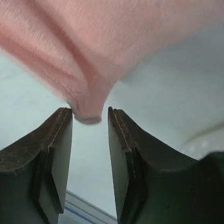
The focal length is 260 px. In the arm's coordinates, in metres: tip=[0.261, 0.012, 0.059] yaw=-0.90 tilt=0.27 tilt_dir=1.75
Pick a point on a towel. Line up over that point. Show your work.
Towel: at (98, 1)
Where the gripper would land: (99, 67)
Error right in the picture: about -0.005 m
Error up in the picture: about 0.042 m
Picture right, in the arm's axes = (cos(yaw), sin(yaw)) = (cos(-0.90), sin(-0.90)) = (0.622, -0.783)
Picture up, in the arm's axes = (-sin(yaw), cos(yaw)) = (0.783, 0.622)
Move = error right * picture right + error up * picture up = -0.005 * (0.622, -0.783) + 0.042 * (0.783, 0.622) = (0.030, 0.030) m
Target = tip + move = (0.261, 0.012) + (0.030, 0.030) = (0.291, 0.042) m
Distance to move = sqrt(0.030^2 + 0.030^2) = 0.042 m
Lined up already (within 0.02 m)? 0.042 >= 0.02, so no
